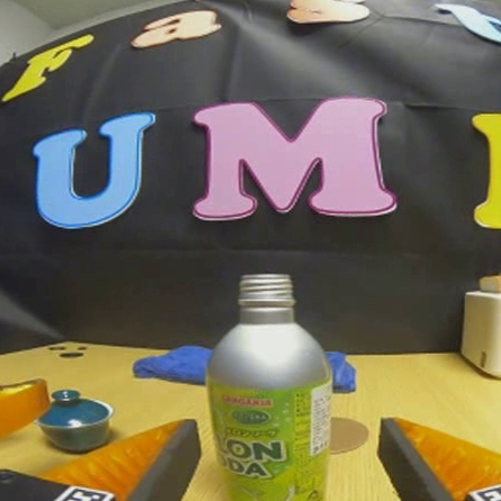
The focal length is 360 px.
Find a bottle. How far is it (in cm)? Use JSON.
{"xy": [267, 369], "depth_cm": 15.8}
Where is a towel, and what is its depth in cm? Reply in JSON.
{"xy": [178, 366], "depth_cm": 53.9}
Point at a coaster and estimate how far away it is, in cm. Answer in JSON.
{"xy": [347, 430], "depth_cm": 35.4}
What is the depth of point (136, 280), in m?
0.679
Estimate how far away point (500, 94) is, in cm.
52.5
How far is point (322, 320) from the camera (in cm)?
67.1
